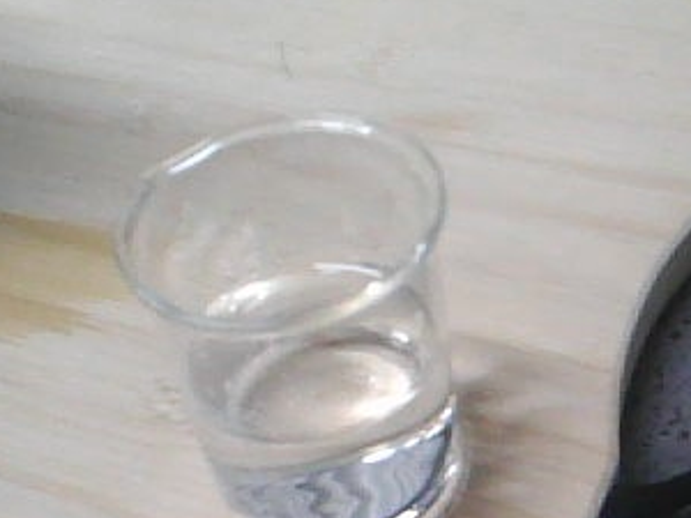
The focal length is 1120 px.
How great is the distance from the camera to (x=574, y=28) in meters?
0.309

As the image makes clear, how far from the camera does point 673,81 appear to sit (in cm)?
28.3

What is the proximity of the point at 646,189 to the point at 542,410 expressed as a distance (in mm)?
71

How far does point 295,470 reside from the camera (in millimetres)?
190

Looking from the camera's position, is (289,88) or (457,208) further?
(289,88)

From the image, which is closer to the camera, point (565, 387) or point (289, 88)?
point (565, 387)

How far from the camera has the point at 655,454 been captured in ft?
0.709

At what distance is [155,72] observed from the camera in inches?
12.59

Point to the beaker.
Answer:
(302, 344)

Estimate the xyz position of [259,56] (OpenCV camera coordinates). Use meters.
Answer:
(-0.023, -0.056, 0.320)

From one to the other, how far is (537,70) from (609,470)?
0.134m

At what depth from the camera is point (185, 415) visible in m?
0.220

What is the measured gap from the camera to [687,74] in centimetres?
28.5

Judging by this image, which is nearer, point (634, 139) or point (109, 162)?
point (634, 139)

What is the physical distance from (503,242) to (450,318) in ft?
0.086

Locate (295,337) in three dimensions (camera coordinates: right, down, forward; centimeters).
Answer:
(-0.8, 1.3, 18.6)

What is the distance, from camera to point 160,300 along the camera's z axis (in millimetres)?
177
